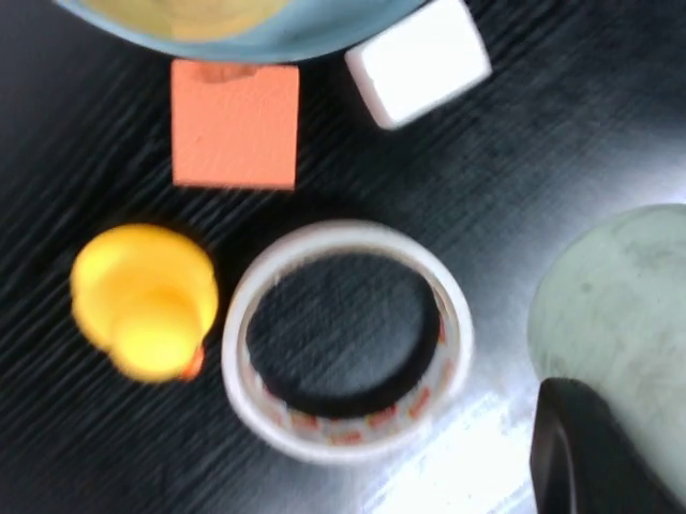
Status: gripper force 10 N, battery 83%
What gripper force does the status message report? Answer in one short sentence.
The gripper force is 10 N.
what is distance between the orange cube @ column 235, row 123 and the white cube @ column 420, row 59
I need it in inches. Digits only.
2.7
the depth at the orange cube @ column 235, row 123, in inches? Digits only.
8.7
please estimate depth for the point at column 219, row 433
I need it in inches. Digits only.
10.5
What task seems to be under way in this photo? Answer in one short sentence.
A gripper seems to be handling or sorting small objects on a table.
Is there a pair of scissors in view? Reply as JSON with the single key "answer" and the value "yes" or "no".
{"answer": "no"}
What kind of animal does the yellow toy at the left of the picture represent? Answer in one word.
Duck
